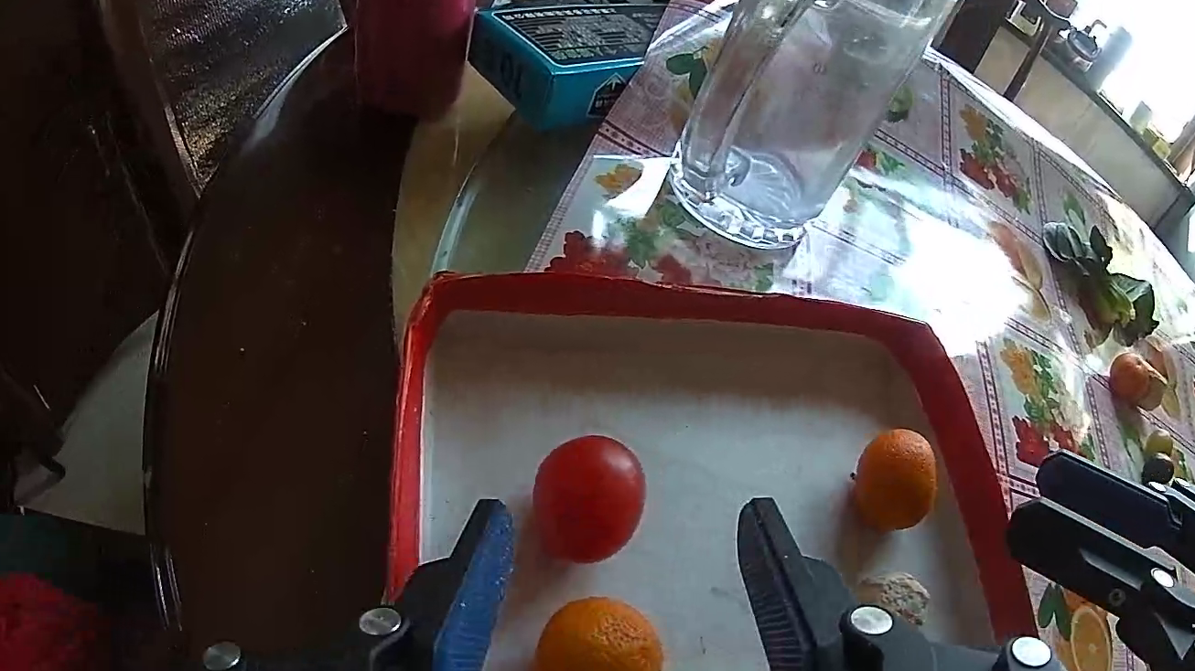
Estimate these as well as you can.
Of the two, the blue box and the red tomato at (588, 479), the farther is the blue box.
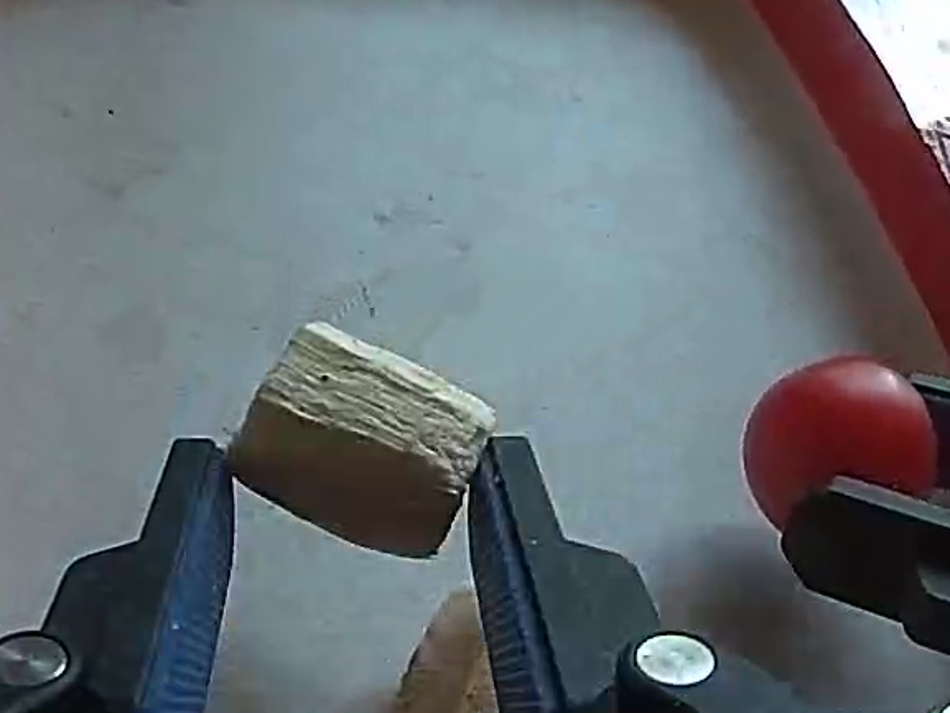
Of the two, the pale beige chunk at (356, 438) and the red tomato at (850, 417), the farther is the red tomato.
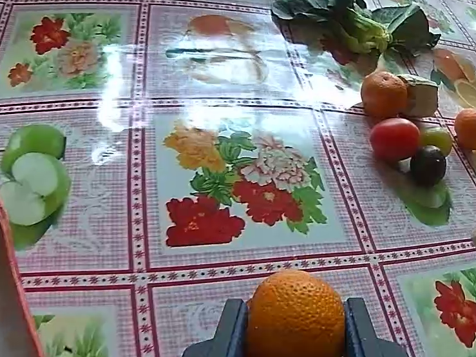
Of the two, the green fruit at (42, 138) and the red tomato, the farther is the red tomato.
